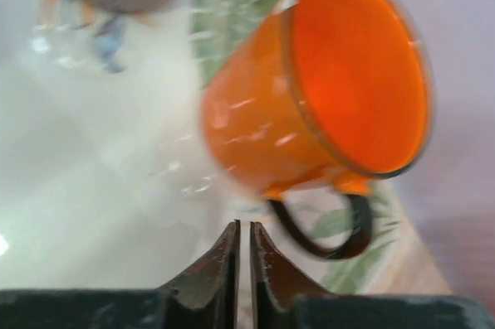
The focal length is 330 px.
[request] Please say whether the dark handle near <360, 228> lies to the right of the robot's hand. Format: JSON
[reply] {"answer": true}
